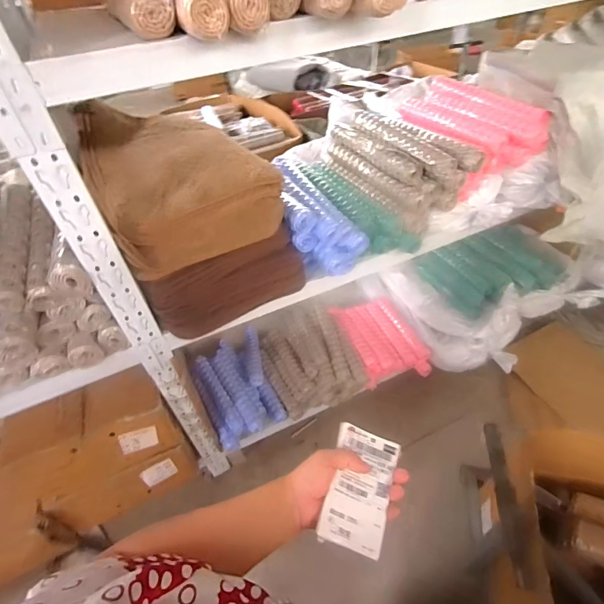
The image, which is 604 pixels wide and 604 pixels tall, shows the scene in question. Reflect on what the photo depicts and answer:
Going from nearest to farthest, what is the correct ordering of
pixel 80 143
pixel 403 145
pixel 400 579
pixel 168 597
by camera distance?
pixel 168 597, pixel 80 143, pixel 403 145, pixel 400 579

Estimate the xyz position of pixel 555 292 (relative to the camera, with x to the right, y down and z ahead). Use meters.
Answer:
(1.182, -0.045, 1.767)

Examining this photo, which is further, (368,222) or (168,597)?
(368,222)

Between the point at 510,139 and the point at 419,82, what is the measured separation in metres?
0.69

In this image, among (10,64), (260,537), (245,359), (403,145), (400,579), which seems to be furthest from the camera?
(245,359)

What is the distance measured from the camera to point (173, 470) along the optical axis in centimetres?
132.9

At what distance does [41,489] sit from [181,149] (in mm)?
1077

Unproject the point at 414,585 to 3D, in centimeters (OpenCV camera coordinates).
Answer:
(39.2, 98.8, 131.1)

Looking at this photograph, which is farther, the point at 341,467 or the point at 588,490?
the point at 588,490

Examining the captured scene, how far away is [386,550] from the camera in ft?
4.63

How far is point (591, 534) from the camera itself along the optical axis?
3.355ft

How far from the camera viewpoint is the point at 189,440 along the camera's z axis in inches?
51.75

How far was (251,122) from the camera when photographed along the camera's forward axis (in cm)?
245.6

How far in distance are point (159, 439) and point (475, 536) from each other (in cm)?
103.4

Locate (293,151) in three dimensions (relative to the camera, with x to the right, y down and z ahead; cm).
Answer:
(-3.7, -63.8, 161.9)

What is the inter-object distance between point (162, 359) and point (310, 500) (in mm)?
696

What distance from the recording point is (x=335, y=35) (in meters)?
0.76

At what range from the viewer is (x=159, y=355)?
100.9 centimetres

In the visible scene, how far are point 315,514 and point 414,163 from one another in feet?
3.21

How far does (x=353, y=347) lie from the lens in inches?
65.20

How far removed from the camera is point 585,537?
1.00 m

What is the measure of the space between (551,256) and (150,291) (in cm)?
160.3

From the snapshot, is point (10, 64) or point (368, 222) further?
point (368, 222)
